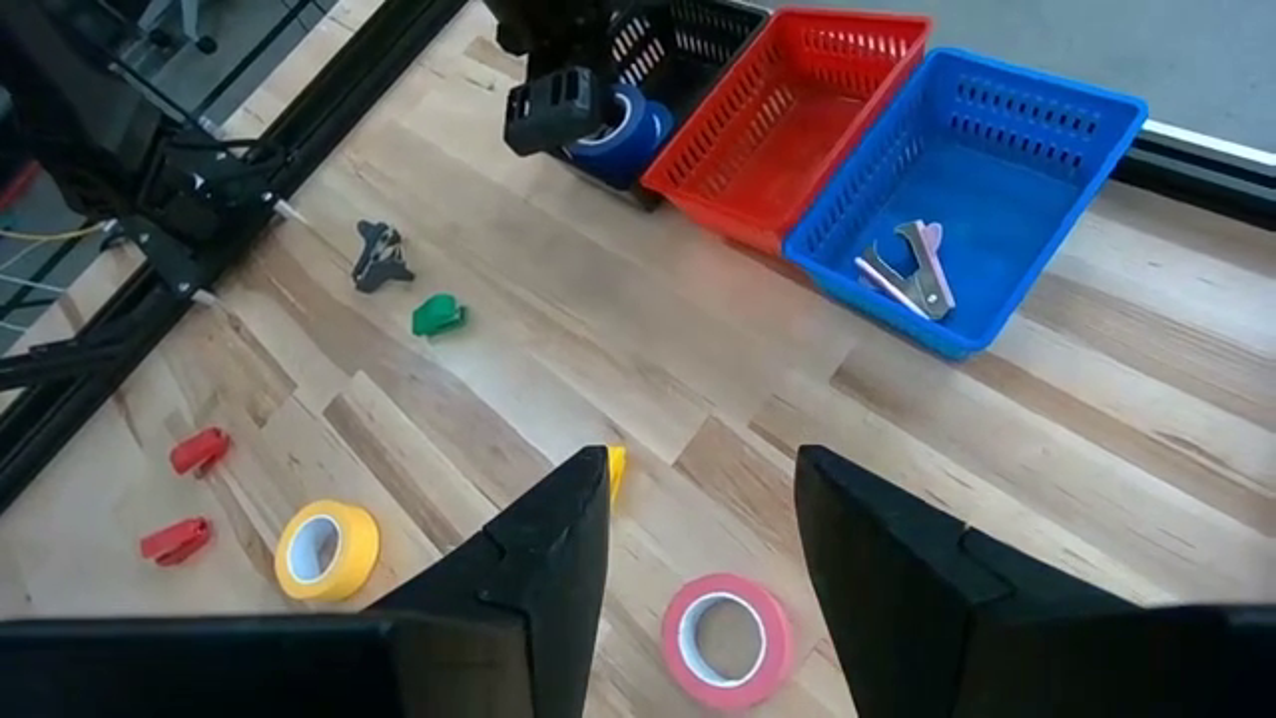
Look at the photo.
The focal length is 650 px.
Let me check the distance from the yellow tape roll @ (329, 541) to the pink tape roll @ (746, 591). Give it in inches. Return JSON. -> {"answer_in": 11.3}
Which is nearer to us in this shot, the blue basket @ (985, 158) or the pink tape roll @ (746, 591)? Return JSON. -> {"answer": "pink tape roll"}
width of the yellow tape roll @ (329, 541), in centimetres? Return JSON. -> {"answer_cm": 6.4}
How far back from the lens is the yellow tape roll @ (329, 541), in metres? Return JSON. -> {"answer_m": 0.431}
